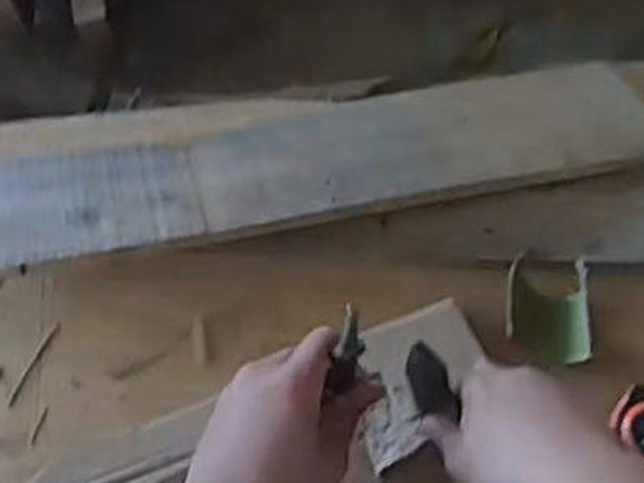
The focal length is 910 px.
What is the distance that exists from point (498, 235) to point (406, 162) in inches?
3.67

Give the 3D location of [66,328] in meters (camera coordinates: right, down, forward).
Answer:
(-0.192, 0.066, 0.673)

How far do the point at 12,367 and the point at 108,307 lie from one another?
0.270 feet

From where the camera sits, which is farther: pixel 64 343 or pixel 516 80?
pixel 516 80

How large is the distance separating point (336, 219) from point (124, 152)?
186 millimetres

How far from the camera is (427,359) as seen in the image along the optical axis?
1.821 ft

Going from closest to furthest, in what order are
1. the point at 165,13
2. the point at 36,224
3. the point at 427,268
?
the point at 36,224 → the point at 427,268 → the point at 165,13

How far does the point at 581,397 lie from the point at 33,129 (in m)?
0.534

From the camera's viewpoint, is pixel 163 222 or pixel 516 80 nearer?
pixel 163 222

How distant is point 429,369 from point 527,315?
157mm

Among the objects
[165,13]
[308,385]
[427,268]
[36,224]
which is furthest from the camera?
[165,13]

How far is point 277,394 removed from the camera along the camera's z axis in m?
0.490

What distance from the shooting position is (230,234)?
26.27 inches

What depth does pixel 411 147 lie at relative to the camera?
0.720 m

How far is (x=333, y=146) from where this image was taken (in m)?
0.731

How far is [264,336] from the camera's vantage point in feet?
2.216

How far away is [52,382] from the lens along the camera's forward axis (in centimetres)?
65.9

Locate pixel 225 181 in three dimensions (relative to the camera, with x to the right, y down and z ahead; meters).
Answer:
(-0.075, -0.046, 0.701)

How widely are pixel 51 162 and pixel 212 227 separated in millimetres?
160

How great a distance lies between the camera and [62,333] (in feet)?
2.206

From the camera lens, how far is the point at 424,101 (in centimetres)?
76.5

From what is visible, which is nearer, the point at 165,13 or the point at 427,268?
the point at 427,268

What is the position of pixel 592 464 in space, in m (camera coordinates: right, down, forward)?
(0.131, 0.108, 0.457)
